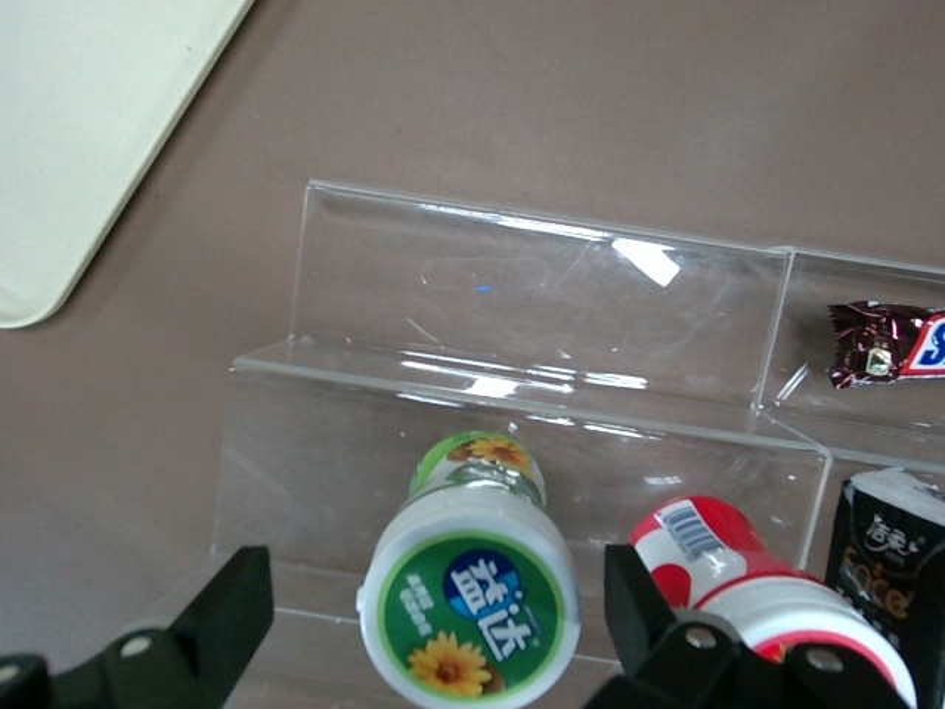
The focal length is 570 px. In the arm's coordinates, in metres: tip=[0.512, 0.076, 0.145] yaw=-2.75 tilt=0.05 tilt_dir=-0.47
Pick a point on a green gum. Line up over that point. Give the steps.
Green gum: at (468, 587)
Spot straight below the gripper: (443, 550)
Gap right in the picture ≈ 0.008 m
Gap up in the picture ≈ 0.000 m
Picture right, in the arm's axes = (cos(yaw), sin(yaw)) = (cos(-2.75), sin(-2.75)) = (-0.924, -0.382)
Picture up, in the arm's axes = (-sin(yaw), cos(yaw)) = (0.382, -0.924)
Move = gap right * picture right + gap up * picture up = 0.008 * (-0.924, -0.382) + 0.000 * (0.382, -0.924) = (-0.007, -0.003) m
Target = tip + move = (0.512, 0.076) + (-0.007, -0.003) = (0.505, 0.073) m
Distance to move = sqrt((-0.007)^2 + (-0.003)^2) = 0.008 m
Already lined up (within 0.02 m)? 0.008 < 0.02, so yes
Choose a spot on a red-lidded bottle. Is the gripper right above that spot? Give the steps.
Red-lidded bottle: at (736, 569)
Spot straight below the gripper: (443, 550)
Gap right in the picture ≈ 0.082 m
Gap up in the picture ≈ -0.009 m
Picture right, in the arm's axes = (cos(yaw), sin(yaw)) = (cos(-2.75), sin(-2.75)) = (-0.924, -0.382)
Picture up, in the arm's axes = (-sin(yaw), cos(yaw)) = (0.382, -0.924)
Move = gap right * picture right + gap up * picture up = 0.082 * (-0.924, -0.382) + (-0.009) * (0.382, -0.924) = (-0.079, -0.023) m
Target = tip + move = (0.512, 0.076) + (-0.079, -0.023) = (0.433, 0.053) m
Distance to move = sqrt((-0.079)^2 + (-0.023)^2) = 0.082 m
Lined up (within 0.02 m)? 0.082 >= 0.02, so no
